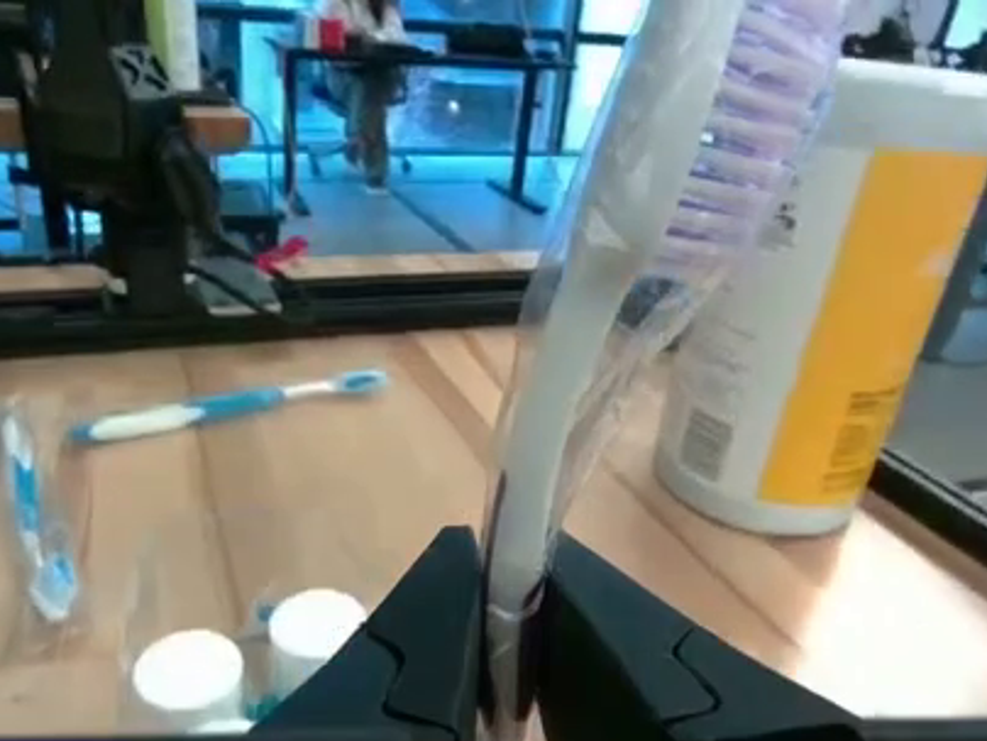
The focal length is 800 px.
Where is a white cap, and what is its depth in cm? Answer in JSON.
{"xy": [186, 676], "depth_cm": 16.5}
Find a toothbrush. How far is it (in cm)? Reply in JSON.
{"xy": [191, 414], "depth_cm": 44.8}
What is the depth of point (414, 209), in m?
4.16
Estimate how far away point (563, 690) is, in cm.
8.5
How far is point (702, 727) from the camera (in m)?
0.06
